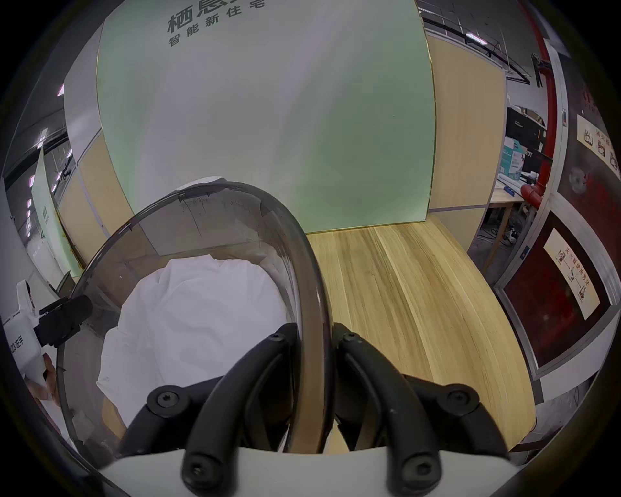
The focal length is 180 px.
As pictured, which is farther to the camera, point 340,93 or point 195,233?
point 340,93

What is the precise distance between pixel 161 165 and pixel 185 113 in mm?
197

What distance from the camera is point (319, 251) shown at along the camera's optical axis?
0.546 meters

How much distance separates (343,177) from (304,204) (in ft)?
0.477

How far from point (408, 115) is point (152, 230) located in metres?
0.628

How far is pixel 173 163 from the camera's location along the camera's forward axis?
1.441 feet

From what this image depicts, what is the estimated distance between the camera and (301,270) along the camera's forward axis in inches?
4.37

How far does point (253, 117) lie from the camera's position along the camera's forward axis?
386 millimetres

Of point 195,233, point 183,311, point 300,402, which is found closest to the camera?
point 300,402

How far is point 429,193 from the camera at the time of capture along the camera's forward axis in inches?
19.92

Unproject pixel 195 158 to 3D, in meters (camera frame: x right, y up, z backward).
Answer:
(-0.346, 0.273, -0.439)

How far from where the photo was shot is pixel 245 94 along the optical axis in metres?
0.342

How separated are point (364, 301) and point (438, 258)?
0.872 feet

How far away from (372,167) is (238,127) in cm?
38.9

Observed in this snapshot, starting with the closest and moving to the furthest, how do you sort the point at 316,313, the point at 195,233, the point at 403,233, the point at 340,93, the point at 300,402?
the point at 300,402, the point at 316,313, the point at 195,233, the point at 340,93, the point at 403,233

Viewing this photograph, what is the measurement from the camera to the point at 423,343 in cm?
29.6

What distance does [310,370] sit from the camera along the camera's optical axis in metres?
0.075

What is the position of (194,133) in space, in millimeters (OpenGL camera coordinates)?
(-334, 332, -393)

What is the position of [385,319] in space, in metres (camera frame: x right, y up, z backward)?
(0.161, -0.153, -0.357)

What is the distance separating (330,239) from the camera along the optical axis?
0.581 meters

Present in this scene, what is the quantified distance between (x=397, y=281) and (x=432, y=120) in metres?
0.467

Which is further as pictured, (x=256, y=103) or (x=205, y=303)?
(x=256, y=103)
